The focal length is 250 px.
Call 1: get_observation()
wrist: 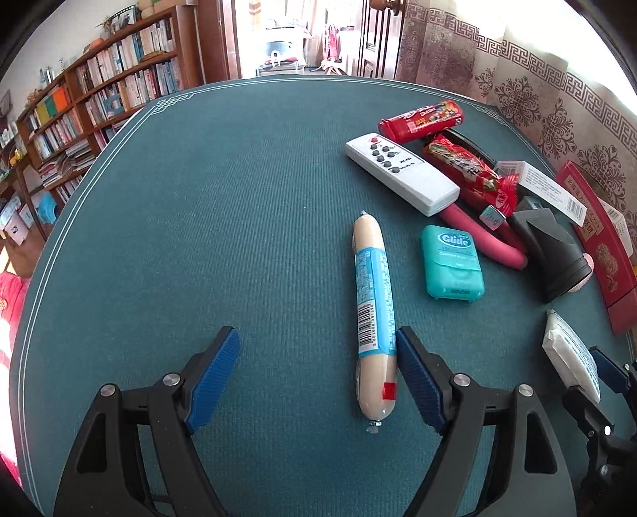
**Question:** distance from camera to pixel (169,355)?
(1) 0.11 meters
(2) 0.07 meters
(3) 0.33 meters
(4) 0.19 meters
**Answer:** (1)

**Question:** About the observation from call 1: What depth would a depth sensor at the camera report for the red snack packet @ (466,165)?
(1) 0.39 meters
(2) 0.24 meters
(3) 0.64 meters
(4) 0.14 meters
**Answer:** (4)

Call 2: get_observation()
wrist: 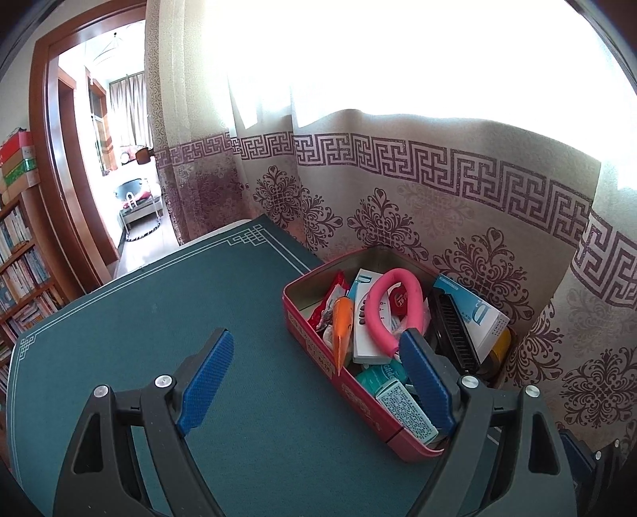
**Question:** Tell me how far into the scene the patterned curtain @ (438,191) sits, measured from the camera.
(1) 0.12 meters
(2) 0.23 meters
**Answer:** (2)

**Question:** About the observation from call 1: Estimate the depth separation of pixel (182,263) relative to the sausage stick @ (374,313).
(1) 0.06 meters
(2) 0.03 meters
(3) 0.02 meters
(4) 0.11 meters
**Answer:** (2)

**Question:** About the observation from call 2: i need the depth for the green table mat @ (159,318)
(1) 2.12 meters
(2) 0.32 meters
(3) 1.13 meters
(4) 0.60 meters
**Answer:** (2)

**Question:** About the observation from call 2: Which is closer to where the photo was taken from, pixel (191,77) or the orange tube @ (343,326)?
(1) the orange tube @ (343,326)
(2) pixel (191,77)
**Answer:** (1)

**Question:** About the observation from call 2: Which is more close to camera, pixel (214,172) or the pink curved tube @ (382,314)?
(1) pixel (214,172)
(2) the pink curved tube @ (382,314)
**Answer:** (2)

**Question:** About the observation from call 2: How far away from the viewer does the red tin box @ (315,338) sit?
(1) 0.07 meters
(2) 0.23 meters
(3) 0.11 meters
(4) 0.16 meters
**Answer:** (2)

